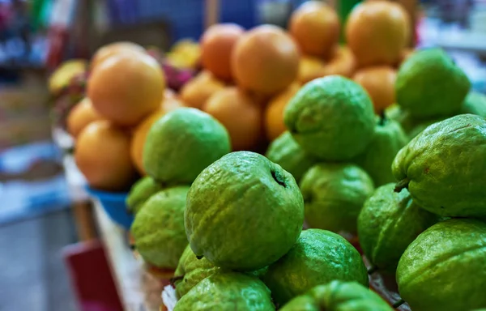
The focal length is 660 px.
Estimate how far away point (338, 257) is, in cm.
42.1
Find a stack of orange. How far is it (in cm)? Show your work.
Position in the image: (117, 115)
Edge pixels: (98, 188), (135, 45)
Apparent size = √((135 - 98)² + (188 - 45)²) = 148 px
Actual size ≈ 14.3 cm
Depth = focal length × actual size / apparent size = 660 × 14.3 / 148 = 63.8 cm
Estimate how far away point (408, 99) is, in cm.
55.3
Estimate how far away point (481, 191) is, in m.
0.414
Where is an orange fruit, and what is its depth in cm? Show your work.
Position in the image: (147, 125)
Edge pixels: (132, 160), (172, 91)
Apparent size = √((172 - 132)² + (160 - 91)²) = 80 px
Actual size ≈ 7.7 cm
Depth = focal length × actual size / apparent size = 660 × 7.7 / 80 = 63.5 cm
